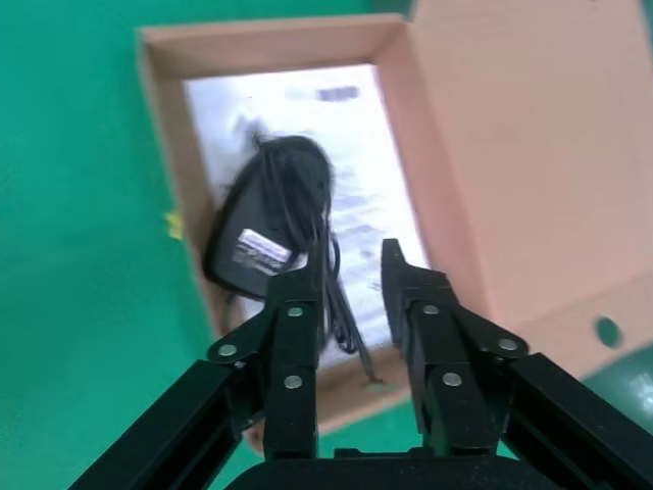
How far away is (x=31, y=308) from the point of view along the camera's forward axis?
243mm

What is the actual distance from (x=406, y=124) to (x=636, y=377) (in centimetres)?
32.8

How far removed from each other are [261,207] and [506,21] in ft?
0.782

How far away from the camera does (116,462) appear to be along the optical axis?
0.226 ft

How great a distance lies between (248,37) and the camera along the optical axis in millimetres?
281

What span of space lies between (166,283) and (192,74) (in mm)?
138

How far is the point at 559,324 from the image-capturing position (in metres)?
0.327

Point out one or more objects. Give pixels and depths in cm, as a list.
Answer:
- mouse [266, 218]: 27.1 cm

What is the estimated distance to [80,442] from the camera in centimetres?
24.2

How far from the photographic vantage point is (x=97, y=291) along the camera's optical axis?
25.7 cm

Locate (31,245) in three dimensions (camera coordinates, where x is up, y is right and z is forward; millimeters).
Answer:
(0, -165, 247)

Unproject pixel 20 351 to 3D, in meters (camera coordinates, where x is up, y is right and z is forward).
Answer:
(-0.057, -0.164, 0.237)

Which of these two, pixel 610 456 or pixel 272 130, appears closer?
pixel 610 456

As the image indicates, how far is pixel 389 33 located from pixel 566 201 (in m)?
0.184

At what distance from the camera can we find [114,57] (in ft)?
0.925

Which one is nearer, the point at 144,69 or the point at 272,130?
the point at 144,69

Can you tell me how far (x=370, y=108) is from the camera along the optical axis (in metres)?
0.351
